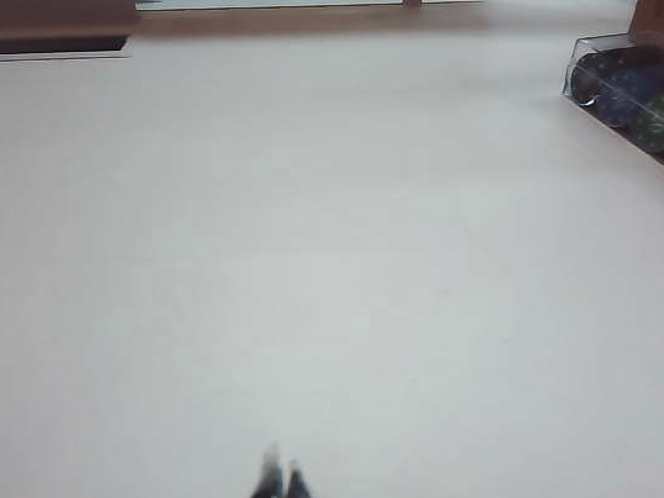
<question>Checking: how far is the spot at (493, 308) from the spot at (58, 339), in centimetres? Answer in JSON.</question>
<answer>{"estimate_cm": 21.0}</answer>
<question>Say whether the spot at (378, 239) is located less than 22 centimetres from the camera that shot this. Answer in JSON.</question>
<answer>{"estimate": false}</answer>
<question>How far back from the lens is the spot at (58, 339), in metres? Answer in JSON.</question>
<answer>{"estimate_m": 0.266}</answer>
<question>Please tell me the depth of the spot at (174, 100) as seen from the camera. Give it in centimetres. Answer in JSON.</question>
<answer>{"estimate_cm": 48.6}</answer>
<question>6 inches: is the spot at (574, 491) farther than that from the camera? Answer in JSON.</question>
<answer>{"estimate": true}</answer>
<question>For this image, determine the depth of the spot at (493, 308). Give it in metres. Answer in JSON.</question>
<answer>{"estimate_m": 0.279}</answer>
